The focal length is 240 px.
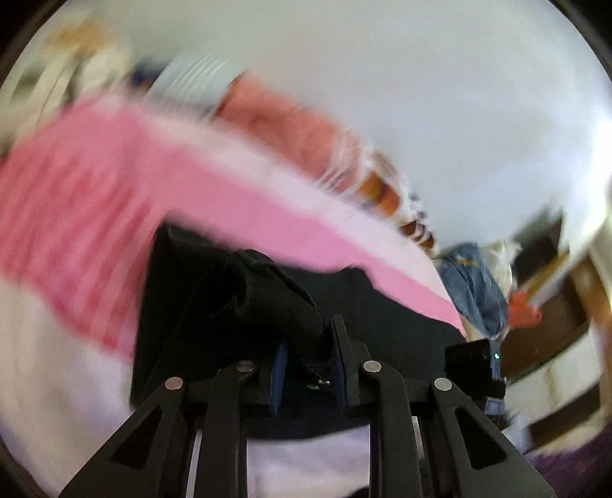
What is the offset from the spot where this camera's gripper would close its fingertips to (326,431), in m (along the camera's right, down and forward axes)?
(0.019, 0.127, 0.050)

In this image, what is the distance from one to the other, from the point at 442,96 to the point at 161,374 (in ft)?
2.796

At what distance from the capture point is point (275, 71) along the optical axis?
0.444 metres

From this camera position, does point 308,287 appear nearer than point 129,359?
No

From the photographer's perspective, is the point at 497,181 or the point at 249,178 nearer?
the point at 249,178

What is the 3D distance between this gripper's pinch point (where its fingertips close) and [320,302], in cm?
13.9

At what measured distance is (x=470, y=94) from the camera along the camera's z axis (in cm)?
47.7

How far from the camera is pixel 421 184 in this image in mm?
770

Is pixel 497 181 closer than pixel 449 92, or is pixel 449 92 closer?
pixel 449 92

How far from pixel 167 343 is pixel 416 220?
78.6 cm

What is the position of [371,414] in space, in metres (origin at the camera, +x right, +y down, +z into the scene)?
(0.021, 0.048, 0.061)

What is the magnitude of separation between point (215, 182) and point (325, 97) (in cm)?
42.4

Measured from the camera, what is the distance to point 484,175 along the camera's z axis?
73.5 centimetres

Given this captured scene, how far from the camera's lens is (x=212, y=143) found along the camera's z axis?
1.112 ft

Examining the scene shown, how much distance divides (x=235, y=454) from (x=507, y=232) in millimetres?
1627

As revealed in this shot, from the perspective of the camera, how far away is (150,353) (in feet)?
0.432

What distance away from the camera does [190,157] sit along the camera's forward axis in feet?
0.944

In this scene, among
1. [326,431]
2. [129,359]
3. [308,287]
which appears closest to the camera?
[129,359]

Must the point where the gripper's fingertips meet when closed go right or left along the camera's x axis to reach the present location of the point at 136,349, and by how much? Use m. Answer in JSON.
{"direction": "left", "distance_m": 0.122}

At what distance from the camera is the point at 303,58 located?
0.423m

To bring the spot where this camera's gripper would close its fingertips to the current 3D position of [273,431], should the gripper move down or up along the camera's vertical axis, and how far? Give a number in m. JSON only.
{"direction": "down", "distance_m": 0.104}

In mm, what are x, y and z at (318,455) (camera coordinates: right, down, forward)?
(11, 180, 162)

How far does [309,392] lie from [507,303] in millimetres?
1146

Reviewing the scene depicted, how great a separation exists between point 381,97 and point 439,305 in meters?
0.629

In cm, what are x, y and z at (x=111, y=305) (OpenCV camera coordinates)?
(-15.1, 3.5, 13.4)

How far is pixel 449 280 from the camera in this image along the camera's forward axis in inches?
38.22

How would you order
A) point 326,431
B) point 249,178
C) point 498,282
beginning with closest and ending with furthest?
1. point 326,431
2. point 249,178
3. point 498,282
